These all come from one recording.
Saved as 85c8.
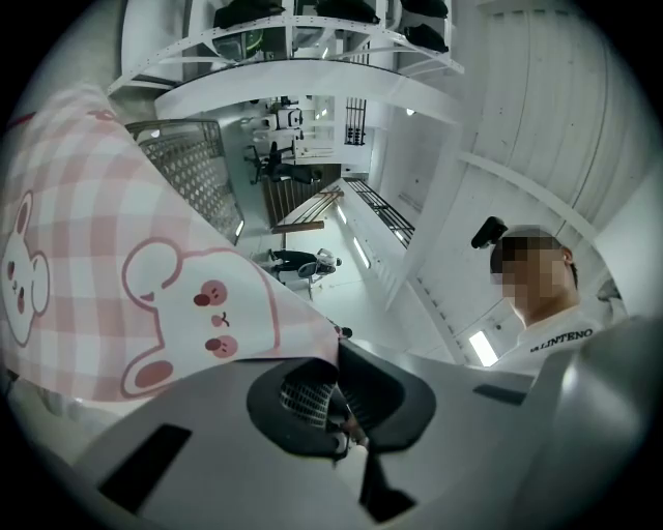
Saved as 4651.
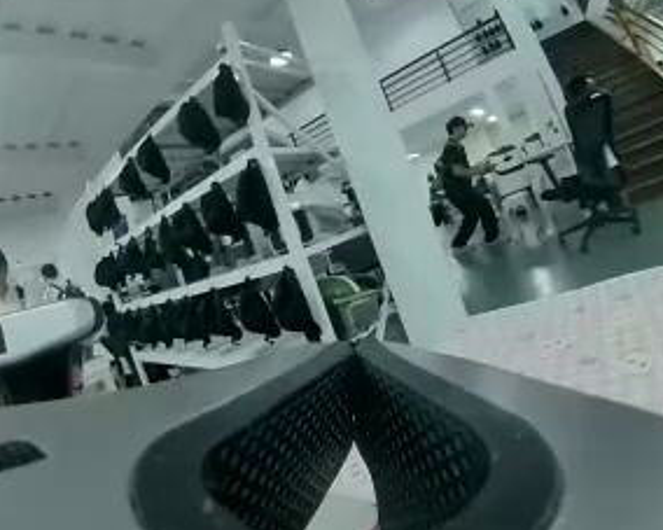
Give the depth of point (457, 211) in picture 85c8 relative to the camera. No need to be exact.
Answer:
5 ft
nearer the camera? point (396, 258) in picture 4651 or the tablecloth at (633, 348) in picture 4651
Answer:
the tablecloth at (633, 348) in picture 4651
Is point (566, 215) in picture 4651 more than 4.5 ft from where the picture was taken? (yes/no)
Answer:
yes
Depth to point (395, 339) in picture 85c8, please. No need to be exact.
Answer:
10 ft
